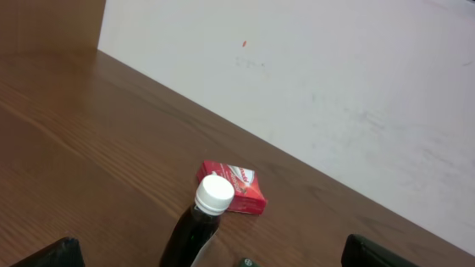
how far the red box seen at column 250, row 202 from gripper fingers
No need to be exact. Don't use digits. two hundred eighty-nine millimetres
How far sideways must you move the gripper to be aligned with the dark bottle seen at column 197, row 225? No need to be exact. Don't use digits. six millimetres left
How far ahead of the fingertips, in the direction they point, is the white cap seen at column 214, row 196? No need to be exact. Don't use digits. one hundred nine millimetres
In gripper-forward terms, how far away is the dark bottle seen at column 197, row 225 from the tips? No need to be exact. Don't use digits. one hundred eight millimetres
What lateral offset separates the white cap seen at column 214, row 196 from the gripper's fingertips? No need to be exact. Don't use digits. seven millimetres right
